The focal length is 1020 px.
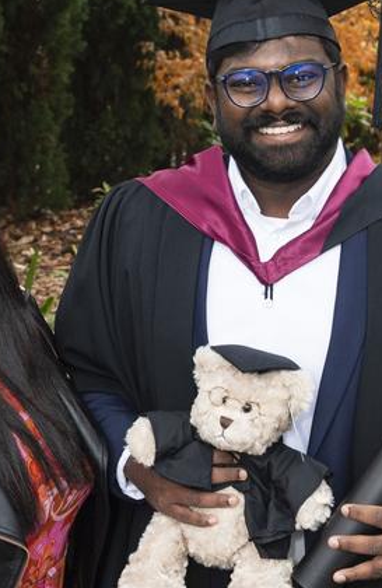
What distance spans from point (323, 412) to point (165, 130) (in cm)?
702

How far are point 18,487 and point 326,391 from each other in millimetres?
622

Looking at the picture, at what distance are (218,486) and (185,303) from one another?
37 centimetres

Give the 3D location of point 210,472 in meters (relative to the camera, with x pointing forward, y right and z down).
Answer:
(1.89, 0.04, 0.33)

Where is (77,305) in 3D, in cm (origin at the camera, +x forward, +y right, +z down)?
(224, -25, 3)

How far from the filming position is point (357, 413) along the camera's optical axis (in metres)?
1.97

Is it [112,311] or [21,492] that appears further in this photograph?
[112,311]

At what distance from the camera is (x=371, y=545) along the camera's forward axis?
5.93ft

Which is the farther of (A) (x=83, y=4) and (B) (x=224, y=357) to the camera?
(A) (x=83, y=4)

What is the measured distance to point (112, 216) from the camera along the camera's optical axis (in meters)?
2.24

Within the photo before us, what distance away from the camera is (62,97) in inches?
301

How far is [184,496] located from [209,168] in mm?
713

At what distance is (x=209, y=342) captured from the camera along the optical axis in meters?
2.04

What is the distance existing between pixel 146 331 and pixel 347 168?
0.54 meters

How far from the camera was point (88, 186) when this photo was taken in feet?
27.9

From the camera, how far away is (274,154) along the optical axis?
2002 mm

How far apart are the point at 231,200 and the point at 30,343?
1.68 feet

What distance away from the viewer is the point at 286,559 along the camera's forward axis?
1932mm

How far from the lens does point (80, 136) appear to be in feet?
27.1

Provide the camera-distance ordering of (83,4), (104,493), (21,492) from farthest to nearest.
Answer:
(83,4) → (104,493) → (21,492)

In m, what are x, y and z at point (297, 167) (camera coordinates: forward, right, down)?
(2.01, 0.21, -0.25)

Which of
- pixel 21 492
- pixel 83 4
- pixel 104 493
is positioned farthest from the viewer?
pixel 83 4

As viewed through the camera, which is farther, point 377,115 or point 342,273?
point 377,115
